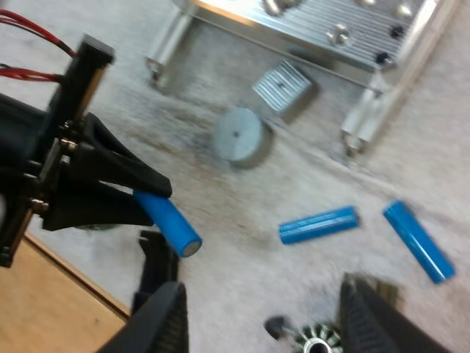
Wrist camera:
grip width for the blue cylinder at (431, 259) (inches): 0.7
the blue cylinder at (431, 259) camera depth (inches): 12.9
